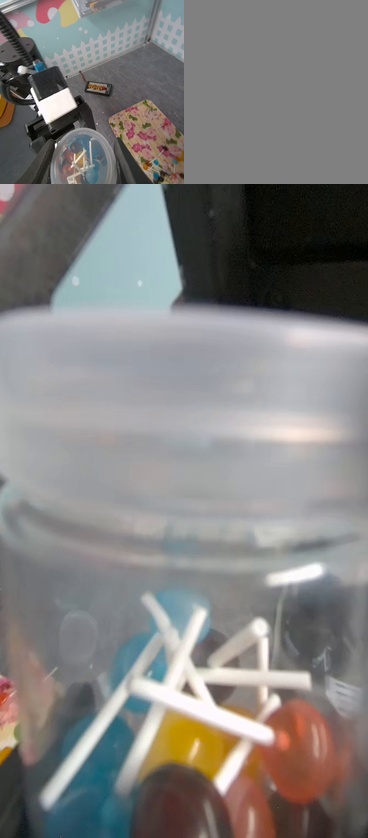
Before grasping the flowered tray @ x=144, y=121, does the gripper need to go left?

no

Tell me how much farther the gripper must advance to line up with the flowered tray @ x=144, y=121. No need to be exact. Spell it out.

twenty-seven centimetres

